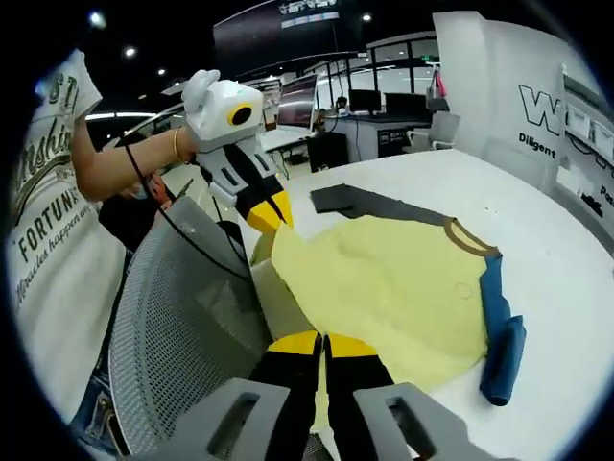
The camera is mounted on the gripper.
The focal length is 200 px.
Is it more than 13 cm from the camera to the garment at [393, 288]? Yes
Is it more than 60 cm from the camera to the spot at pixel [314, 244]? No
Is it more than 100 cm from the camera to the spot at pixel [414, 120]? Yes
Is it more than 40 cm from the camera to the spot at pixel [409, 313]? No
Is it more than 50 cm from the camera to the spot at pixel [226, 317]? No
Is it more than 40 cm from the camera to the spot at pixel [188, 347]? No
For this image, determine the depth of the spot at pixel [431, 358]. 19 cm
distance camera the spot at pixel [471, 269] 28 cm
